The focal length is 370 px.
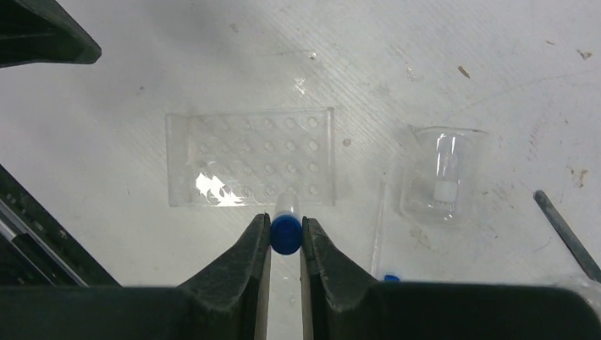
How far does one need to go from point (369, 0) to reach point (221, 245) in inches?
9.59

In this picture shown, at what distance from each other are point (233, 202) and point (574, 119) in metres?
0.288

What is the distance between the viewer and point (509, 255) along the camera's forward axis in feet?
1.004

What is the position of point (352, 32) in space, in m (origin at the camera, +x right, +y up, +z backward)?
(0.043, 0.114, -0.307)

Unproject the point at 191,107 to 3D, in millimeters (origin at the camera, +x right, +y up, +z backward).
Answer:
(-95, 54, -321)

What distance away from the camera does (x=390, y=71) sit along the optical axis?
30.6 centimetres

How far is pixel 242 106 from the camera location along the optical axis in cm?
31.7

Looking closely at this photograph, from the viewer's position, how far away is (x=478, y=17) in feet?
0.979

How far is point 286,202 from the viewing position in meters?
0.316

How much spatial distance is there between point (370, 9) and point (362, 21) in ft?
0.037

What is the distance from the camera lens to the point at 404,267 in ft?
1.027

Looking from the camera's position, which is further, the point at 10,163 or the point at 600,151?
the point at 10,163

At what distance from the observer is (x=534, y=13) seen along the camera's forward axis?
29.5cm

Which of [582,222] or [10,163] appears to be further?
[10,163]

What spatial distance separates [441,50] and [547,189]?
14.2cm

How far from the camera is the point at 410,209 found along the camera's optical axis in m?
0.310

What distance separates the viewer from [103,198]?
0.332 meters

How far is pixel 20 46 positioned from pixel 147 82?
0.163m

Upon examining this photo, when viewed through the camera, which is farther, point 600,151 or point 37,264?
point 37,264

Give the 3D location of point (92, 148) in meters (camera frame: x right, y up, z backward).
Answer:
(-0.190, 0.020, -0.330)

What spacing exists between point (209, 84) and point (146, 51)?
64mm
